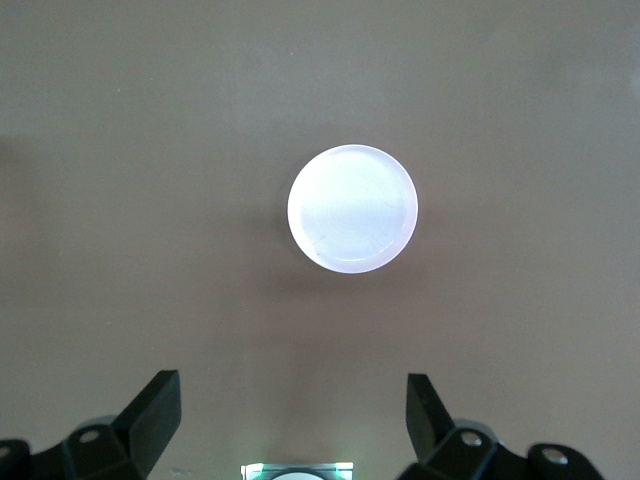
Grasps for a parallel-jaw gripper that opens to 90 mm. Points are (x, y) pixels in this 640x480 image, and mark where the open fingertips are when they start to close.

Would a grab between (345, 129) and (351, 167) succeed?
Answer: Yes

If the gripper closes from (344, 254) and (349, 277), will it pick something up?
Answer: Yes

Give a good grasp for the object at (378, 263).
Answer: [[273, 210], [312, 210]]

